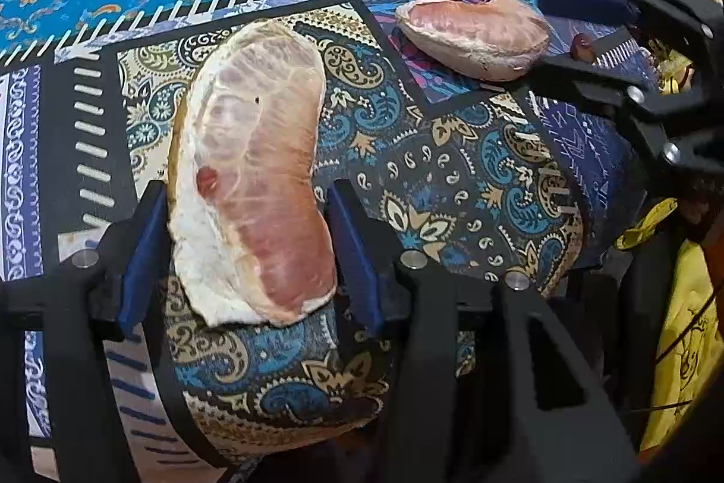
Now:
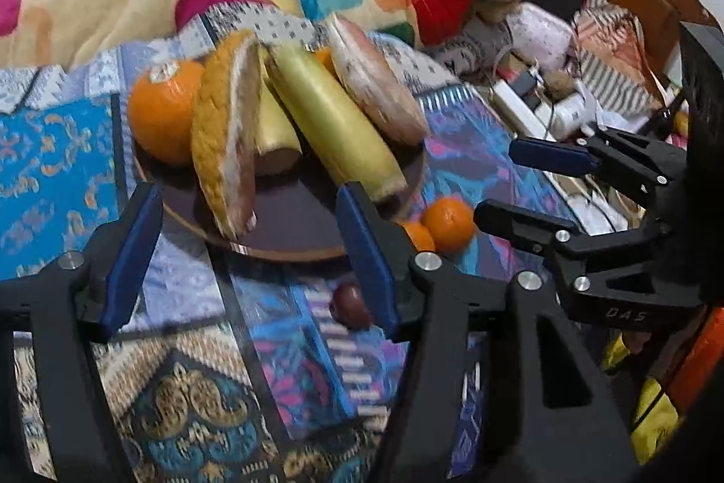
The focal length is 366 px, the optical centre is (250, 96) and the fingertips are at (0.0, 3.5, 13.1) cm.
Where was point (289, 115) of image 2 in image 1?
out of view
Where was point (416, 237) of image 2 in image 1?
out of view
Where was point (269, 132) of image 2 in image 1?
out of view
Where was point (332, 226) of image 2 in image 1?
out of view
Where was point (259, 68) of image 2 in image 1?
out of view
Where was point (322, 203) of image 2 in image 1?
out of view
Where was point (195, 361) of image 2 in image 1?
[323, 30]
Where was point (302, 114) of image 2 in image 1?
out of view
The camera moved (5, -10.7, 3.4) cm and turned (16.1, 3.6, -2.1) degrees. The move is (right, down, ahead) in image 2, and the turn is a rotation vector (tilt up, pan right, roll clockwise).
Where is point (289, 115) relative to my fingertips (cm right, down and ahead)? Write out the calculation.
Match in image 1: out of view, so can't triangulate
Depth by eye ≈ 22.3 cm
Right of the camera = (x − centre x) × depth ÷ focal length = (289 − 250) × 22.3 ÷ 366 = 2.4 cm
Down from the camera = (y − centre y) × depth ÷ focal length = (115 − 96) × 22.3 ÷ 366 = 1.2 cm
Offset = (right, down, depth) − fingertips = (2.4, 1.2, 22.3) − (0.0, 3.5, 13.1) = (2.4, -2.3, 9.2) cm
Between the fingers? no
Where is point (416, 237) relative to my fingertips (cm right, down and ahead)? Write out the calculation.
Match in image 1: out of view, so can't triangulate
Depth by eye ≈ 16.7 cm
Right of the camera ≈ 8.7 cm
Down from the camera ≈ 7.4 cm
Offset = (right, down, depth) − fingertips = (8.7, 7.4, 16.7) − (0.0, 3.5, 13.1) = (8.7, 3.9, 3.6) cm
Between the fingers? no
